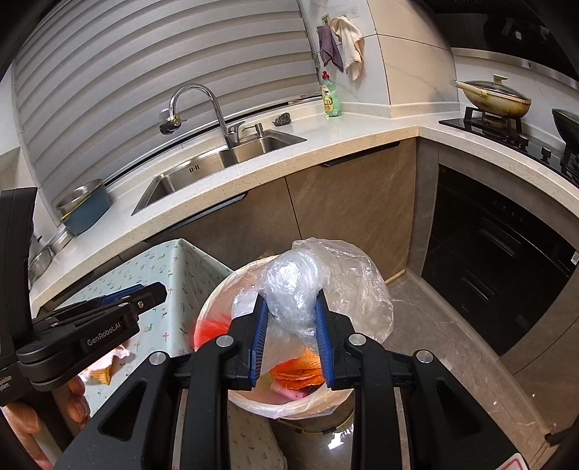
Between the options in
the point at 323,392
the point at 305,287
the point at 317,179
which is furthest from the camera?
the point at 317,179

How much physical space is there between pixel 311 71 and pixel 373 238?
0.920 meters

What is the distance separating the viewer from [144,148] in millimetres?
842

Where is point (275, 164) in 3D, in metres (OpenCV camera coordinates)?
(-0.038, -0.188, 0.515)

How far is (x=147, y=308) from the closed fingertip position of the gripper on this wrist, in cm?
11.6

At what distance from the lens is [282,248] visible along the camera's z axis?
0.679 meters

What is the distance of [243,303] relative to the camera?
133 millimetres

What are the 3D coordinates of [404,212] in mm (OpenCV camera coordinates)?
(451, -123, 811)

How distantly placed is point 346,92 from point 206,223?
2.841ft

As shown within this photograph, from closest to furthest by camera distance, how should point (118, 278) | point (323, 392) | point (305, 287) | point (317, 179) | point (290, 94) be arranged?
point (305, 287) < point (323, 392) < point (118, 278) < point (317, 179) < point (290, 94)

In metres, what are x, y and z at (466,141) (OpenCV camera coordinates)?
(0.501, -0.289, 0.442)

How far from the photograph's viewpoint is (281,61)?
0.848 metres

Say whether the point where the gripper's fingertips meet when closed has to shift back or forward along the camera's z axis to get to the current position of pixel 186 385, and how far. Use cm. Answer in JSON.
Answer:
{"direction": "back", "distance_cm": 6.7}

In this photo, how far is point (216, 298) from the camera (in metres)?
0.335

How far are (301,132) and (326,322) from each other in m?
0.782

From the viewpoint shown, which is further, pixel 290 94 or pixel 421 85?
pixel 290 94

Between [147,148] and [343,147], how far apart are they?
905mm

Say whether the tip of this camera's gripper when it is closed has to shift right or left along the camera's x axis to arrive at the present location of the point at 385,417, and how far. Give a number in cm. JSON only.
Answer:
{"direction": "right", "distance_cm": 2.4}

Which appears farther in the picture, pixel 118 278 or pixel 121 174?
pixel 121 174

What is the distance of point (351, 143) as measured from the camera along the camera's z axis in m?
0.554

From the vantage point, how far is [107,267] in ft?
1.541

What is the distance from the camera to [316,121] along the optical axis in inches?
33.56

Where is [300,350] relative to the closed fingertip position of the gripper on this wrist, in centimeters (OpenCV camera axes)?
(0.5, 3.2, 0.1)

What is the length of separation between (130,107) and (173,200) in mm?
714

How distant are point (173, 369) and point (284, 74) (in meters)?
1.220

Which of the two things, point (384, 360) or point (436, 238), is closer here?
point (384, 360)

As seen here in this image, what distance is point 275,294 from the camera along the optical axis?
0.121 metres
